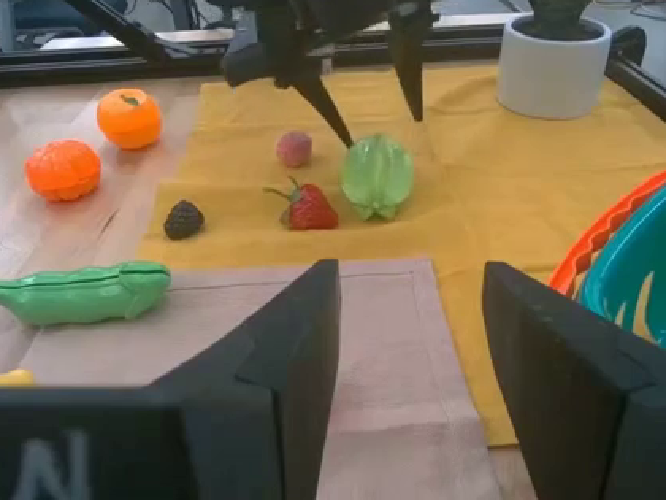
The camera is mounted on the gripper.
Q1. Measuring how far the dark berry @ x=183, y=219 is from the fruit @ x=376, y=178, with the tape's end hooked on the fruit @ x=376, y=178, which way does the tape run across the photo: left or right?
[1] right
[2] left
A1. 2

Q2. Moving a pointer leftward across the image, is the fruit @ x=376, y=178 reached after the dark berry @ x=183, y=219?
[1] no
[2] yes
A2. 1

